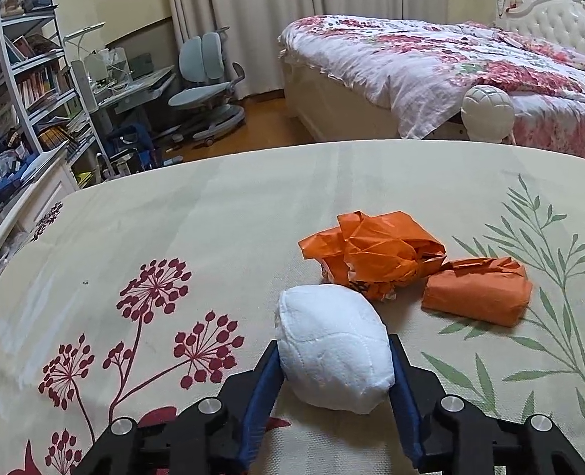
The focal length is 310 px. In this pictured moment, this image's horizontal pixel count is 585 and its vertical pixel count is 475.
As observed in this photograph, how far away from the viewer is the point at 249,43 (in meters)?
2.21

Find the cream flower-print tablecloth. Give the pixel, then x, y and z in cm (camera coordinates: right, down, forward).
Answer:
(229, 206), at (-4.9, -2.5, 23.5)

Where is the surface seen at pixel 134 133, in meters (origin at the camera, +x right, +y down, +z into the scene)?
(-0.980, -0.655, 1.641)

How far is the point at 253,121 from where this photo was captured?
2222 millimetres

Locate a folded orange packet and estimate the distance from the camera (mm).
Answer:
[477, 293], 120 mm

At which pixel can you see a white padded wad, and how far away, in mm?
(324,325), 101 mm

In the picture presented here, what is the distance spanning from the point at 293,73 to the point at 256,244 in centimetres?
178.2

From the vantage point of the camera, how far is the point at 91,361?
0.15 meters

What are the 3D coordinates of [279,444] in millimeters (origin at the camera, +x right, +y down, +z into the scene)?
(-7, 81, 102)

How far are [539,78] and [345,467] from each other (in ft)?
2.71

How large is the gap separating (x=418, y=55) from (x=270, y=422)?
73.3 cm

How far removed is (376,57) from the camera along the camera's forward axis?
0.67 m

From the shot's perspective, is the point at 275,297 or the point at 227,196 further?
the point at 227,196

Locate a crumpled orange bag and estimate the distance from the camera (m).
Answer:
(374, 250), 0.120 m

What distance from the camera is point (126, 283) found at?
0.19 m

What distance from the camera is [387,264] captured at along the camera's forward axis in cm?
11.8

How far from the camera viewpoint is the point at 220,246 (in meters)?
0.20

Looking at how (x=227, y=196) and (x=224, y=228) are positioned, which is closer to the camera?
(x=224, y=228)

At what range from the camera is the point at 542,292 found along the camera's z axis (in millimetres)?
124

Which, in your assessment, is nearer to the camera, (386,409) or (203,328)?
(386,409)

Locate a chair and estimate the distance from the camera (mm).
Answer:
(204, 71), 2013 mm

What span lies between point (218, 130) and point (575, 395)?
7.321 feet
